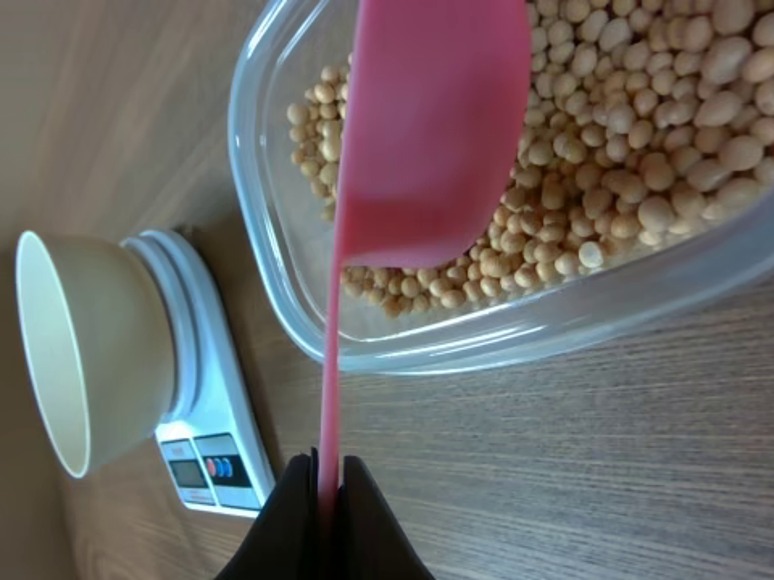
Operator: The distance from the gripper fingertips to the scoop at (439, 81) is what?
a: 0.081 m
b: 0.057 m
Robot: a
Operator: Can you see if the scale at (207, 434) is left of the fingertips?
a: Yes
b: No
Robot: a
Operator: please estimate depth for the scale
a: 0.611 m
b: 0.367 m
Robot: b
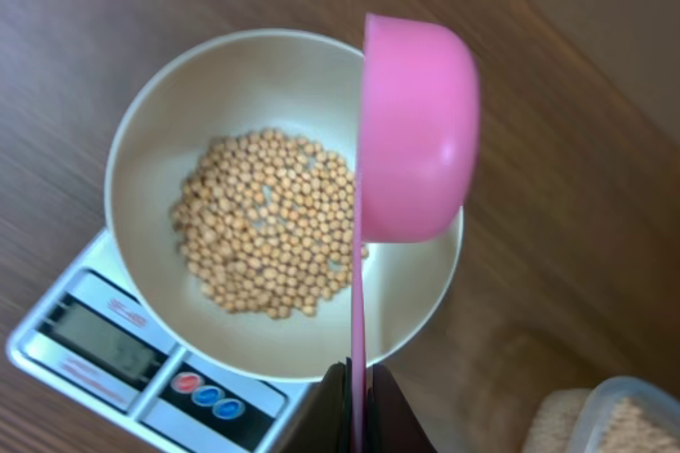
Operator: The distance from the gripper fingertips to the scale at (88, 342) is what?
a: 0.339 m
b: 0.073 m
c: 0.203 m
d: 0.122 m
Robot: c
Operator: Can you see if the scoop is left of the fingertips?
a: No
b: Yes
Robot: a
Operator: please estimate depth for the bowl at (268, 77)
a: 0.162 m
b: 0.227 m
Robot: b
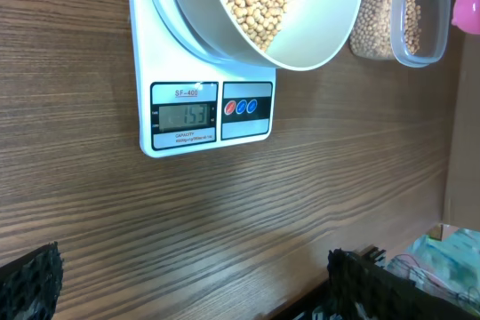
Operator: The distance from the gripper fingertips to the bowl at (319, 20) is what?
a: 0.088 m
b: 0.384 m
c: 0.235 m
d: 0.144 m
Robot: c
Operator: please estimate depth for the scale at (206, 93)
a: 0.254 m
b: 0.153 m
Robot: a
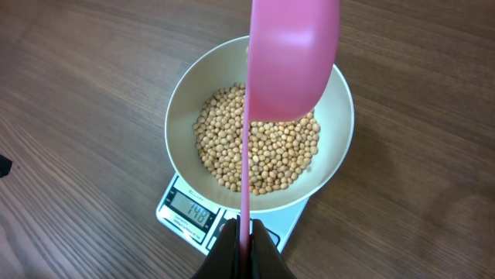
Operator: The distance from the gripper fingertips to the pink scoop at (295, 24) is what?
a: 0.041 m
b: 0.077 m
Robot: b
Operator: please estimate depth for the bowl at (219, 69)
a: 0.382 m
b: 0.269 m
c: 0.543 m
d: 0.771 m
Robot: b
